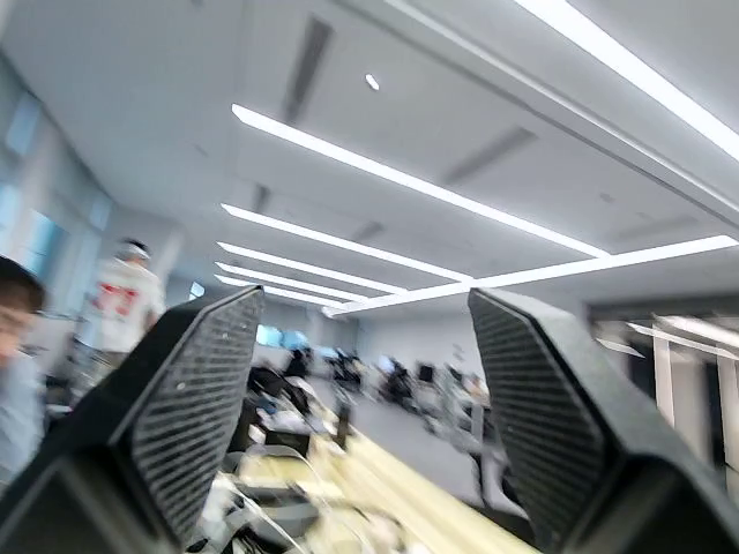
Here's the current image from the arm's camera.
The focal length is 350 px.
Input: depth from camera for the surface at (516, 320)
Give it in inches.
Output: 2.9 in
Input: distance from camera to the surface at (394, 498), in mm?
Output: 922 mm
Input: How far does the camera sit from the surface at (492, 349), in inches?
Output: 3.3 in
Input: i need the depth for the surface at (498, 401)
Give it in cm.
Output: 8.2 cm
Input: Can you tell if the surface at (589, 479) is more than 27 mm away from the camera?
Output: Yes
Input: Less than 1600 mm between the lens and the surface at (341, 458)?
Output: Yes
